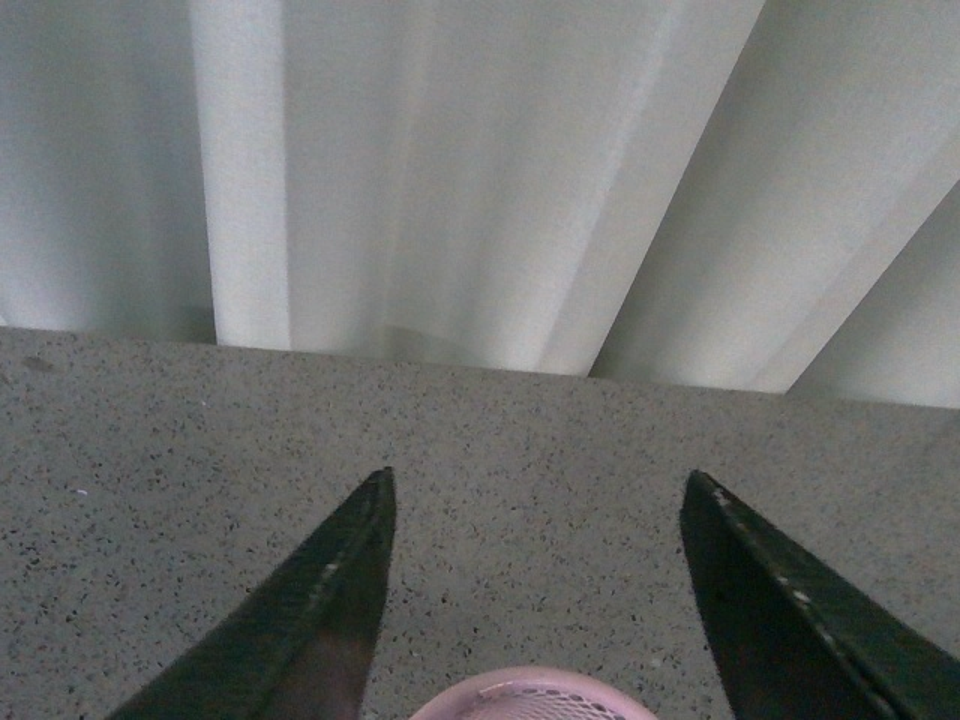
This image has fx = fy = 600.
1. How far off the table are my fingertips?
6.5 inches
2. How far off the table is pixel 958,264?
4.6 inches
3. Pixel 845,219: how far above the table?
5.7 inches
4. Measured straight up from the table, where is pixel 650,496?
0.0 inches
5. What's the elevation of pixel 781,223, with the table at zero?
5.1 inches
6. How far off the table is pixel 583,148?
5.9 inches
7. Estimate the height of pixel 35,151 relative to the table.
3.9 inches
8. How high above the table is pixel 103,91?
4.9 inches
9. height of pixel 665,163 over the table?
6.0 inches
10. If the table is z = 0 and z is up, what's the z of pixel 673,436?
0.0 inches
